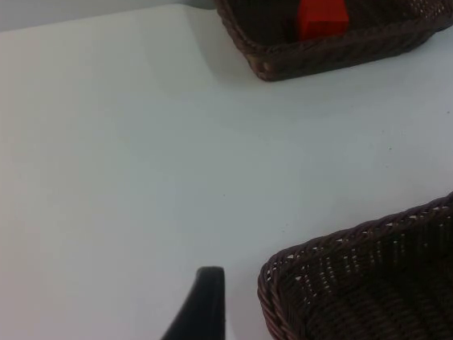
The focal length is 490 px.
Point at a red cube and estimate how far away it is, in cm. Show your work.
Position in the image: (321, 15)
Opposite edges: (297, 17), (347, 13)
Size in pixels = √((347 - 297)² + (17 - 13)²) = 50 px
Actual size ≈ 5.8 cm
Depth = focal length × actual size / size in pixels = 490 × 5.8 / 50 = 56.8 cm
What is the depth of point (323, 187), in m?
0.515
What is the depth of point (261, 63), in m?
0.570
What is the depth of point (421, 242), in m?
0.437
